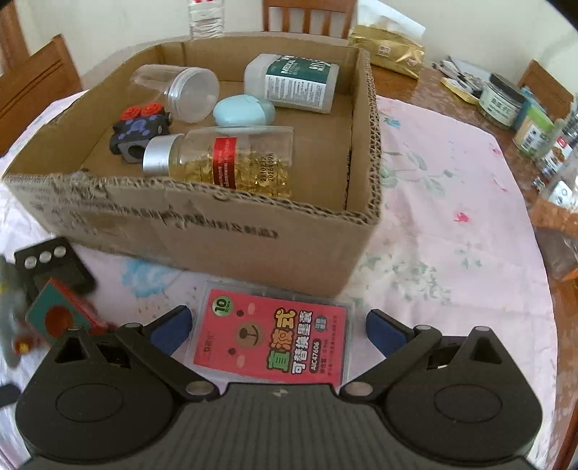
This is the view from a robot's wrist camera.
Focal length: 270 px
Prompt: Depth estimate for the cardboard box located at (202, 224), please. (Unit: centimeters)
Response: Roughly 10.8 cm.

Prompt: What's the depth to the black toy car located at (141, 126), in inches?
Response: Roughly 6.8 in.

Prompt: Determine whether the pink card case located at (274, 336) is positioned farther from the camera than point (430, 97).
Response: No.

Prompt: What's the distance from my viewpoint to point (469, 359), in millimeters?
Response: Roughly 61 mm.

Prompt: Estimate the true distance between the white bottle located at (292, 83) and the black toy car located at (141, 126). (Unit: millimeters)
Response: Roughly 132 mm.

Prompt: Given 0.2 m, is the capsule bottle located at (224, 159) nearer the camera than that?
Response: Yes.

